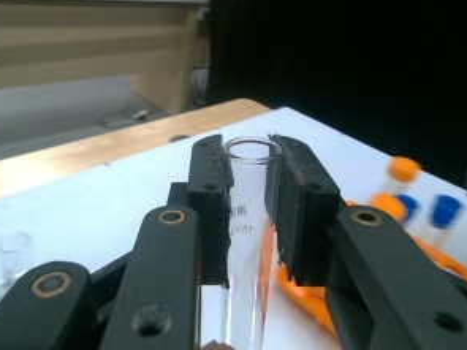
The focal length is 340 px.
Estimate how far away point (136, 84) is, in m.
2.32
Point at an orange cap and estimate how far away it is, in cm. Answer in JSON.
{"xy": [404, 168], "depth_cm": 26.0}
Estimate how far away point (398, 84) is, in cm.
109.8
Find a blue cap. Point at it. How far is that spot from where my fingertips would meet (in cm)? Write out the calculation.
Where the fingertips would meet: at (243, 179), depth ≈ 11.2 cm
Blue cap: at (445, 208), depth ≈ 22.3 cm
Ahead = object depth - fingertip depth = 22.3 - 11.2 = 11.1 cm
Right of the fingertips ≈ 14.4 cm
Down from the fingertips ≈ 2.6 cm
Straight-line distance = √(ahead² + right² + down²) = √(11.1² + 14.4² + 2.6²) = 18.4 cm
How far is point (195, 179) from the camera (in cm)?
8.4
